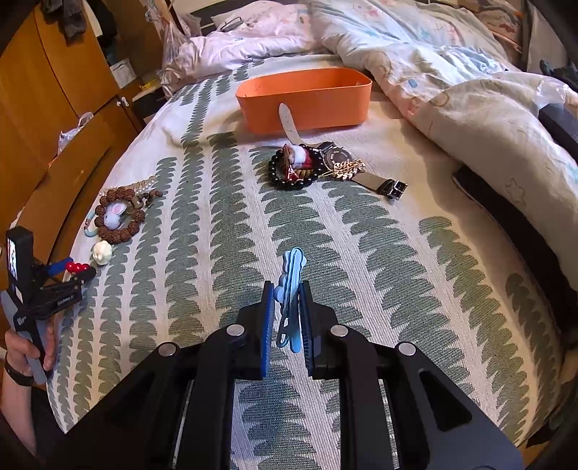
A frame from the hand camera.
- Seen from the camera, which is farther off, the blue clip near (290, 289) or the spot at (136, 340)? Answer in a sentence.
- Comparing how far the blue clip near (290, 289) and the spot at (136, 340) are from the camera, the farther is the spot at (136, 340).
